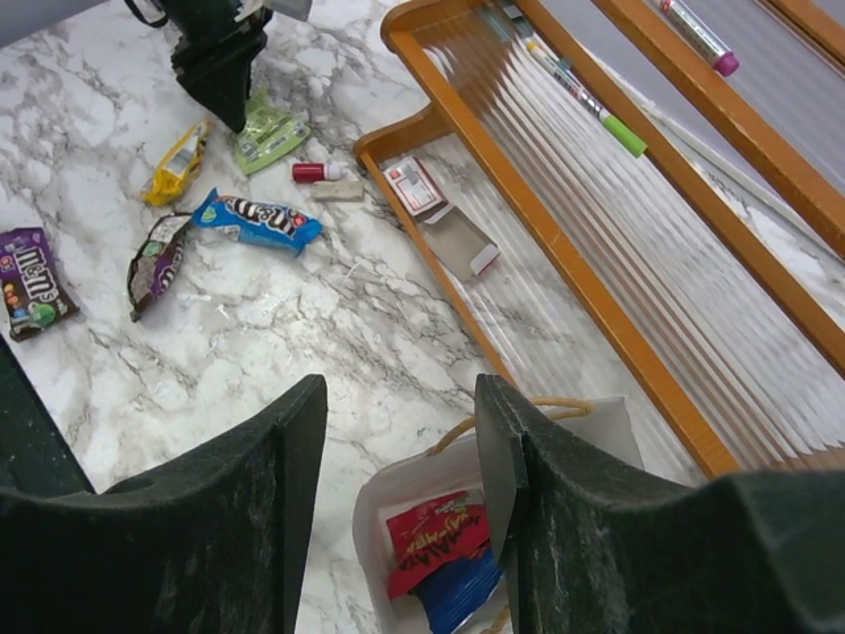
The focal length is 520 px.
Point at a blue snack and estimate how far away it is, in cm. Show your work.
Pixel: (251, 223)
Edges: (198, 208), (315, 236)
Apparent span = √((315 - 198)² + (236 - 208)²) = 120 px
Physical span ≈ 11.7 cm
Distance from the camera = focal length × physical span / apparent span = 520 × 11.7 / 120 = 50.7 cm
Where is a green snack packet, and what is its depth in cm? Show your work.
Pixel: (271, 135)
Edges: (235, 155), (283, 113)
Apparent span = √((283 - 235)² + (155 - 113)²) = 64 px
Physical span ≈ 7.6 cm
Distance from the camera = focal length × physical span / apparent span = 520 × 7.6 / 64 = 61.8 cm
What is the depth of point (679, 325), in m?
0.525
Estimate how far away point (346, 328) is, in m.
0.508
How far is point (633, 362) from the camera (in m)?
0.337
